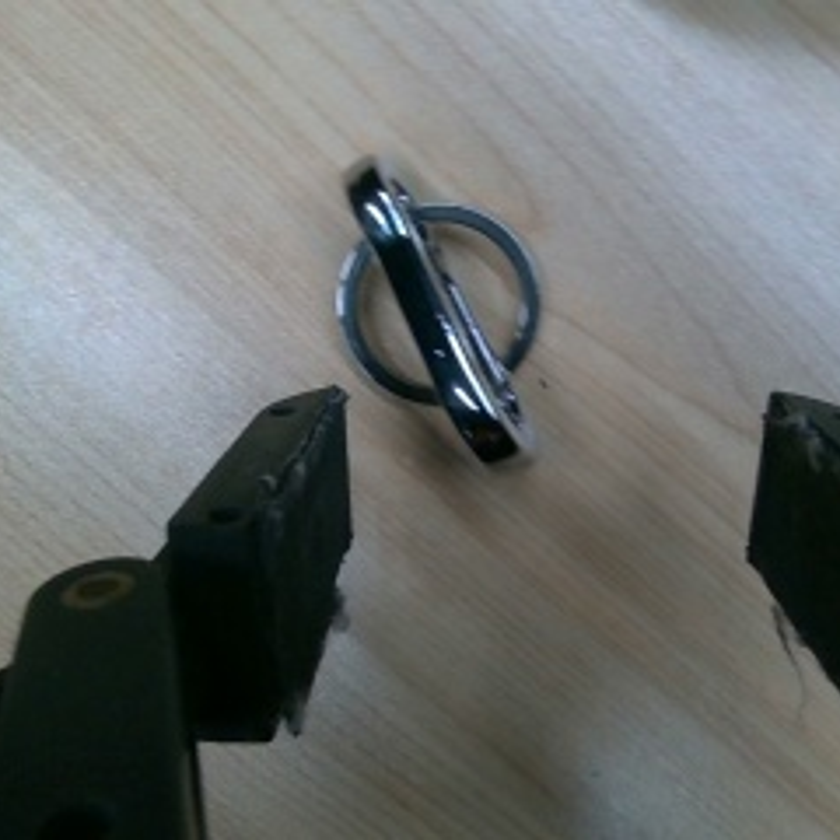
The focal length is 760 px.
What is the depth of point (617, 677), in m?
0.12
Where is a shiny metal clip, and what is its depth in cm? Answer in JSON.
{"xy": [470, 390], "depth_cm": 9.8}
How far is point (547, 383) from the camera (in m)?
0.12
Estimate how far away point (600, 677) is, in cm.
12.3
